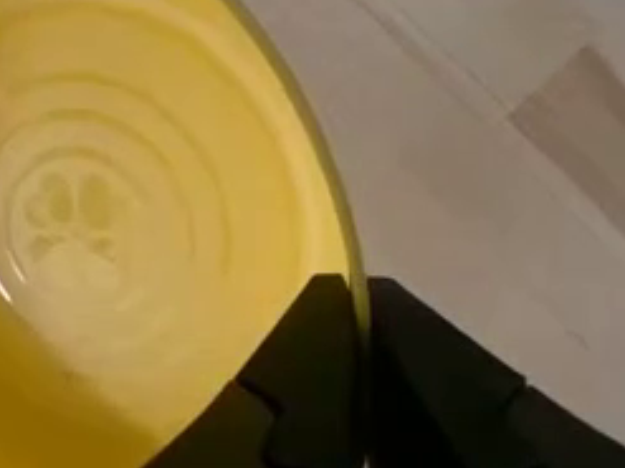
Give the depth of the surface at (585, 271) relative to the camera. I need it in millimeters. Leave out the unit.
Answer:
222
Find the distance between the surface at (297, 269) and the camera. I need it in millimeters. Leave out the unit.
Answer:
127
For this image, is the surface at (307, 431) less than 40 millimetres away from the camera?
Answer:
nope
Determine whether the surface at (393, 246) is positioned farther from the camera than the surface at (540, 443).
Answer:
yep
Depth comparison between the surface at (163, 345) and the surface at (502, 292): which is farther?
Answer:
surface at (502, 292)
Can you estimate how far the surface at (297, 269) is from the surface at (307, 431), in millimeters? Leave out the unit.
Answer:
61
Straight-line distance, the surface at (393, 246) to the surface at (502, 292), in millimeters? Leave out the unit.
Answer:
31
